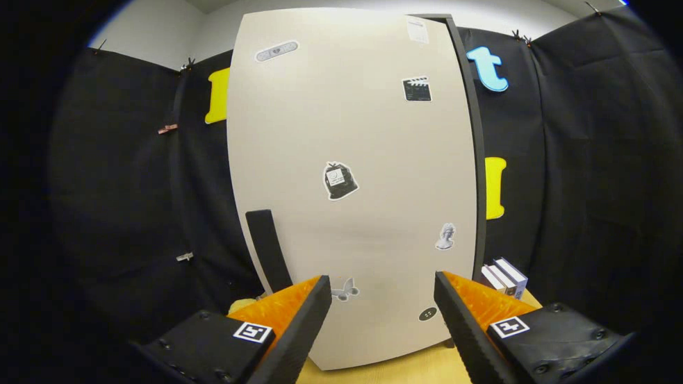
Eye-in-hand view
the spot at pixel (561, 188) z distance from camera ... 65.5 cm.
the spot at pixel (237, 279) camera distance ... 94.4 cm.
the spot at pixel (479, 44) camera distance ... 68.3 cm.
more remote of the spot at pixel (441, 135) and the spot at pixel (464, 300) ... The spot at pixel (441, 135).
closest to lens, the spot at pixel (467, 341) or the spot at pixel (413, 146) ... The spot at pixel (467, 341).
est. distance the spot at pixel (464, 300) to the spot at pixel (441, 135) ... 28.2 cm.
the spot at pixel (561, 188) → the spot at pixel (237, 279) length ... 158.1 cm.
direct distance the spot at pixel (413, 146)–the spot at pixel (479, 44) ... 94.5 cm.
